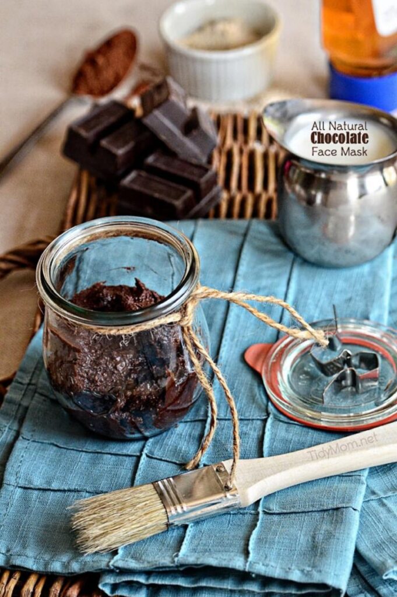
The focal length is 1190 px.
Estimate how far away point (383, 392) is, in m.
0.530
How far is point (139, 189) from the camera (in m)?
0.649
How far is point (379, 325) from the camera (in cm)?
56.3
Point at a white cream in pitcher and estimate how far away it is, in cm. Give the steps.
Pixel: (339, 140)
Endpoints: (285, 135), (396, 145)
Apparent size = √((396 - 285)² + (145 - 135)²) = 111 px
Real size ≈ 5.5 cm
Depth = focal length · real size / apparent size = 1190 · 5.5 / 111 = 59.0 cm
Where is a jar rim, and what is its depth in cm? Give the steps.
Pixel: (115, 231)
Endpoints: (35, 276), (199, 261)
Apparent size = √((199 - 35)² + (276 - 261)²) = 165 px
Real size ≈ 6.9 cm
Depth = focal length · real size / apparent size = 1190 · 6.9 / 165 = 49.8 cm
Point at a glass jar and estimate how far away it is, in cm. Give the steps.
Pixel: (101, 304)
Endpoints: (112, 218), (129, 438)
Apparent size = √((129 - 112)² + (438 - 218)²) = 221 px
Real size ≈ 9.3 cm
Depth = focal length · real size / apparent size = 1190 · 9.3 / 221 = 50.1 cm
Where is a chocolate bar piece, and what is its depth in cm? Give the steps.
Pixel: (153, 197)
Endpoints: (120, 190), (195, 204)
Apparent size = √((195 - 120)² + (204 - 190)²) = 76 px
Real size ≈ 4.1 cm
Depth = focal length · real size / apparent size = 1190 · 4.1 / 76 = 64.2 cm
